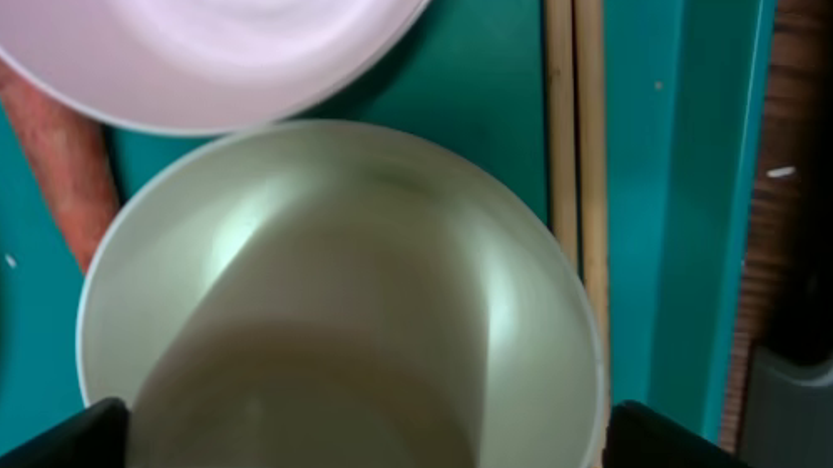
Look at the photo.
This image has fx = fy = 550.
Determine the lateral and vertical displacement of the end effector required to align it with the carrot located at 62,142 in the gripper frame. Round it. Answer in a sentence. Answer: The in-plane displacement from the gripper axis to the carrot located at 62,142 amounts to 8cm left and 3cm up.
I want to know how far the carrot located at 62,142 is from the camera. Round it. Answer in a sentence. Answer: The distance from the camera to the carrot located at 62,142 is 15cm.
